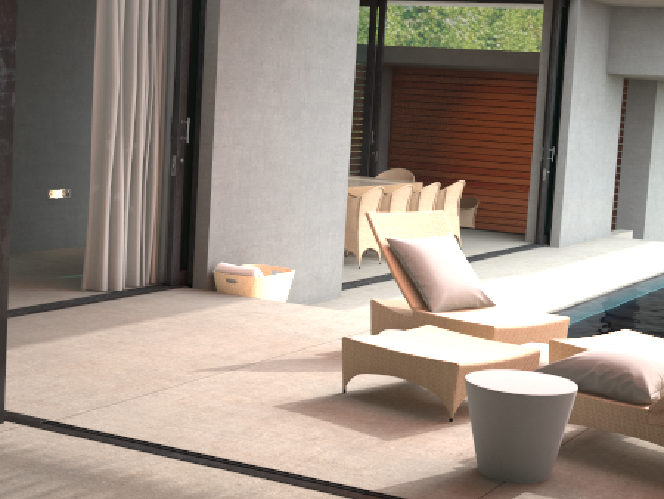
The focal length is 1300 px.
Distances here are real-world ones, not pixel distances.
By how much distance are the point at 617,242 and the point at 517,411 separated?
13.4 metres

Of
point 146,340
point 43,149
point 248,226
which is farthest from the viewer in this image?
point 43,149

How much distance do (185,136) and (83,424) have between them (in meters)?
4.24

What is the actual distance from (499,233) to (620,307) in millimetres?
5913

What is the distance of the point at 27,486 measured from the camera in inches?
193

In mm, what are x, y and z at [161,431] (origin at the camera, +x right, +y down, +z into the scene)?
(-761, 814, 5844)

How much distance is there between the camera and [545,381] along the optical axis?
5508 millimetres

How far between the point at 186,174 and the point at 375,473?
194 inches

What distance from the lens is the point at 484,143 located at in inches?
880

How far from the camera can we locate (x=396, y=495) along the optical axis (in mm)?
5115

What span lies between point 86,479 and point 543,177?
1268 centimetres

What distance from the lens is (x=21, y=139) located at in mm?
11092

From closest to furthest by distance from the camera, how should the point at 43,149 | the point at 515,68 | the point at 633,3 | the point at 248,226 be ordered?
1. the point at 248,226
2. the point at 43,149
3. the point at 633,3
4. the point at 515,68

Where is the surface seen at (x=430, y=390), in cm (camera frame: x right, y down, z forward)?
(48, 69, 639)

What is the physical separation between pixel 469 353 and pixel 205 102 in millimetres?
3901

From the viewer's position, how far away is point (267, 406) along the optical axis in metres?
6.42

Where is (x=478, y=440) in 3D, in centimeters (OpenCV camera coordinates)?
(61, 80, 543)

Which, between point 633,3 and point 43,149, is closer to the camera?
point 43,149

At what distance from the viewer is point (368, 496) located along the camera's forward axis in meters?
5.00

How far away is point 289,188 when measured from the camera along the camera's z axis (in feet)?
35.6

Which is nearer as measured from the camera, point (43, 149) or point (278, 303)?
point (278, 303)

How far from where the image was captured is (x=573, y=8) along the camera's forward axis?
55.2 feet

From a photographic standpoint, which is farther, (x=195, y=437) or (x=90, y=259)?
(x=90, y=259)
